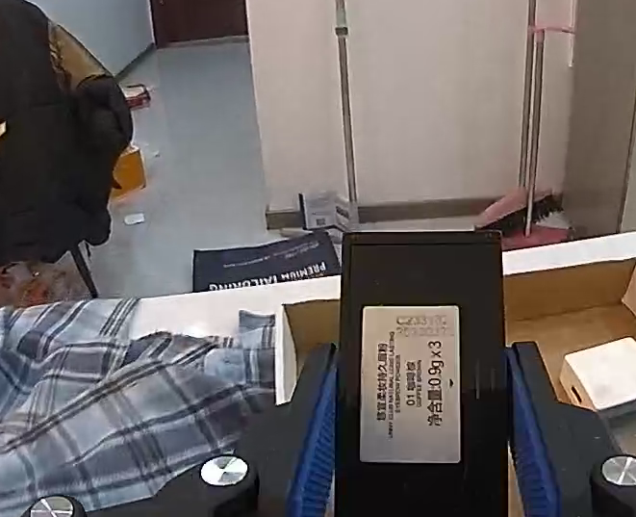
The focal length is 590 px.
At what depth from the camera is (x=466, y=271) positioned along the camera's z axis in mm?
116

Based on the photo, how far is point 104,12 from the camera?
324.4cm

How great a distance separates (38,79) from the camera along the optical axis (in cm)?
121.4

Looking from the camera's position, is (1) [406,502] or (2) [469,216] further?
(2) [469,216]

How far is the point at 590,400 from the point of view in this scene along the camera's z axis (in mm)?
289

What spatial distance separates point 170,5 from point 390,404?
4.422 metres

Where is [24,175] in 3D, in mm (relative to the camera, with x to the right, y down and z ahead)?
(-689, -173, 1247)

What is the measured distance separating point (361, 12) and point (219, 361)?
138.8 cm

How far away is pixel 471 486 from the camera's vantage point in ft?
0.330

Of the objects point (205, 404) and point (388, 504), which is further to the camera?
point (205, 404)

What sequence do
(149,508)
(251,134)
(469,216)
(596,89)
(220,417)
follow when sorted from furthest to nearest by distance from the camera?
(251,134), (469,216), (596,89), (220,417), (149,508)

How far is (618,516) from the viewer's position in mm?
65

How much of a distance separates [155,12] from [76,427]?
4292mm

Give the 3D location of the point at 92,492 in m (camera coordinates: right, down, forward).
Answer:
(-0.119, 0.120, 0.273)

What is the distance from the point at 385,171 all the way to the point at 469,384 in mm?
1709

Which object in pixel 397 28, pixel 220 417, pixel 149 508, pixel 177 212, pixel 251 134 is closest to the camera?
pixel 149 508

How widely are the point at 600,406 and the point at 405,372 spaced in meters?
0.224

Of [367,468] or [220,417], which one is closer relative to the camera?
[367,468]

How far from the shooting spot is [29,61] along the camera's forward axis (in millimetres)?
1194

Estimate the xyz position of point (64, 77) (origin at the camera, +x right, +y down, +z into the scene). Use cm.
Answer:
(-61.3, -40.5, 126.6)

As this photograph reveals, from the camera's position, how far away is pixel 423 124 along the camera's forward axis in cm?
168.9

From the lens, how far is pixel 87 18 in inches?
118.77
